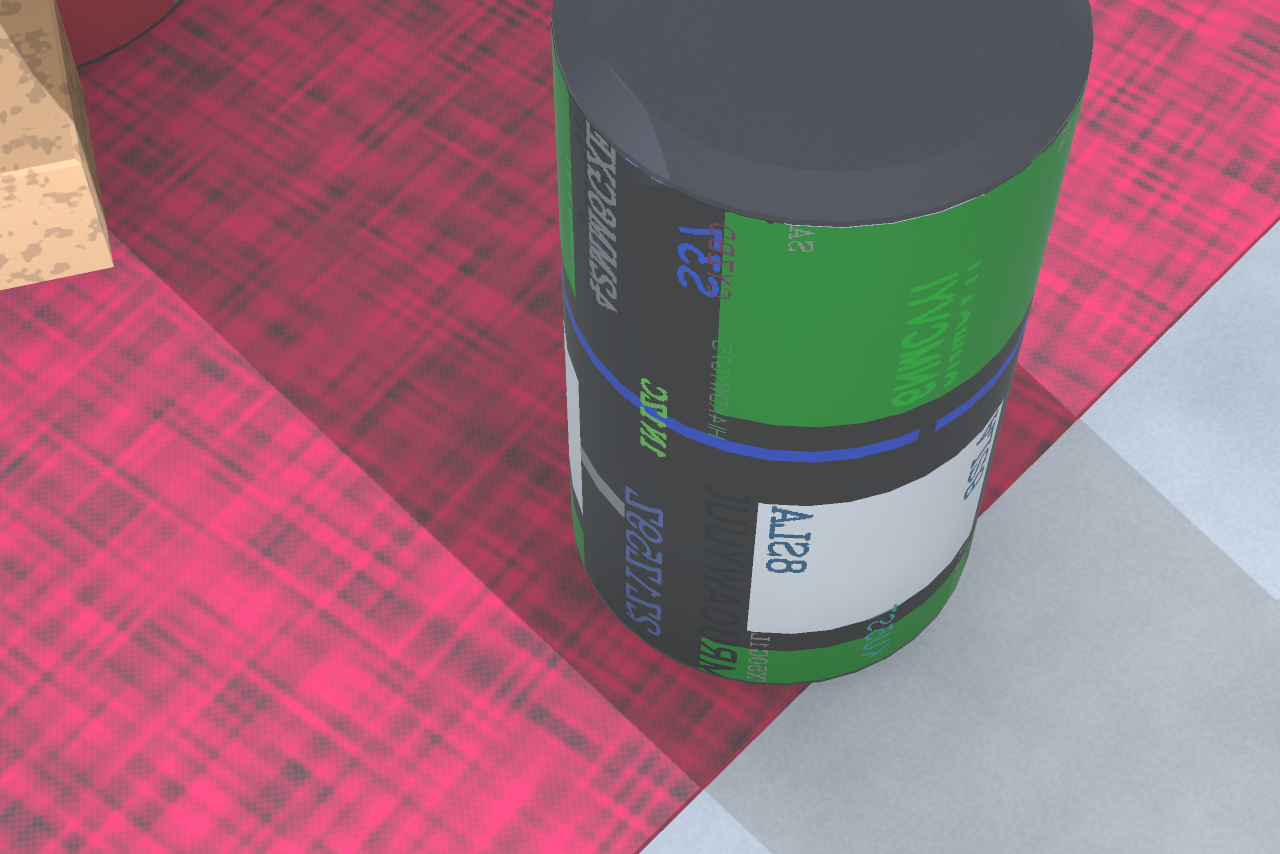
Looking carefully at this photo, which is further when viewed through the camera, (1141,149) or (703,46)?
(1141,149)

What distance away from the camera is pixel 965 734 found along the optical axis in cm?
34.2

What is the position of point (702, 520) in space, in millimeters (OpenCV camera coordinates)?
(9, 13, 306)

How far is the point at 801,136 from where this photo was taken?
24.9 centimetres

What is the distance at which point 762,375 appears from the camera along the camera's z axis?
27.4cm

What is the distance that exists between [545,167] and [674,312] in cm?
14.3

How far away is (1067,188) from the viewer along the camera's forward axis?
0.405m

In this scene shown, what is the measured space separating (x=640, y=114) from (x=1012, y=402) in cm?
14.5

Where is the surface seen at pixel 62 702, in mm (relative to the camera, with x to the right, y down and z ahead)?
(-91, 44, 345)

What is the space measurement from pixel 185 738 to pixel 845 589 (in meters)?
0.107

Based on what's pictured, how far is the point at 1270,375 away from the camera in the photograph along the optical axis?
1.249 feet

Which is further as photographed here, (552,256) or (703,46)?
(552,256)

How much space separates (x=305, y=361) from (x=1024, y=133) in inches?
6.59

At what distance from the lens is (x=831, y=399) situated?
0.277 metres

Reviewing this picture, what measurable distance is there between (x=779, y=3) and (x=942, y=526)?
91mm

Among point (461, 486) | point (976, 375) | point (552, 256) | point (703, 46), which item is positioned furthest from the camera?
point (552, 256)

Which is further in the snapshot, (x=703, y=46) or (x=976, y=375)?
(x=976, y=375)

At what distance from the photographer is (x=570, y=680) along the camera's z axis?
34.7 centimetres

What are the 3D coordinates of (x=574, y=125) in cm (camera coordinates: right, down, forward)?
(-0.8, -3.6, 26.3)

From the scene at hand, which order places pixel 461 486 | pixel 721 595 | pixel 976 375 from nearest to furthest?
1. pixel 976 375
2. pixel 721 595
3. pixel 461 486

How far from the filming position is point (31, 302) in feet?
1.277

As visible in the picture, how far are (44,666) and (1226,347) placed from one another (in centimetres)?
20.9

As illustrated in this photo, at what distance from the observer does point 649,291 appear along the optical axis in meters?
0.270
